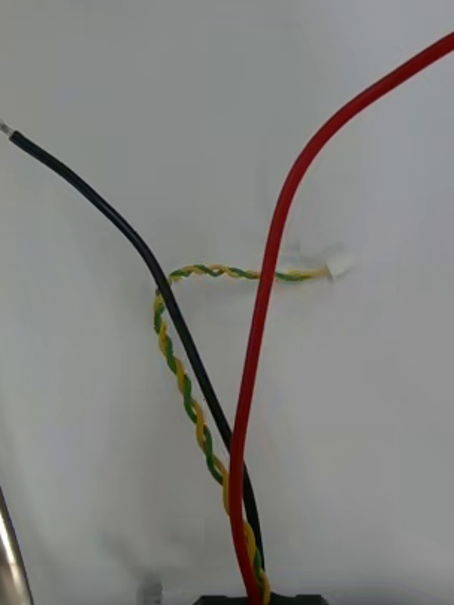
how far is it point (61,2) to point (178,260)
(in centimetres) 6.3 centimetres
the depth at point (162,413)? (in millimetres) 159 millimetres
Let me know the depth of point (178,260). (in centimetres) 14.7 centimetres
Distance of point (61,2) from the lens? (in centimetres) 13.6 centimetres
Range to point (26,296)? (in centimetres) 15.5 centimetres
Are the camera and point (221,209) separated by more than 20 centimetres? no
